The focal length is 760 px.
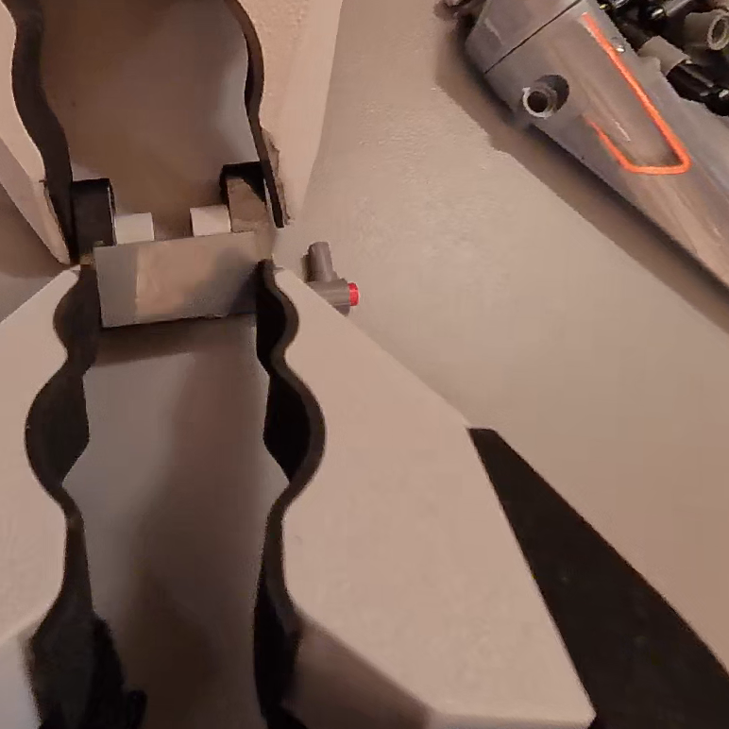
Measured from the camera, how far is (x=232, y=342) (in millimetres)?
161

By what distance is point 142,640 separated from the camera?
0.473 ft

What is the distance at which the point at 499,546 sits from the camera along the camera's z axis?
0.276 feet

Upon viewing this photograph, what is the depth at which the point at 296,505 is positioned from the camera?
0.273ft
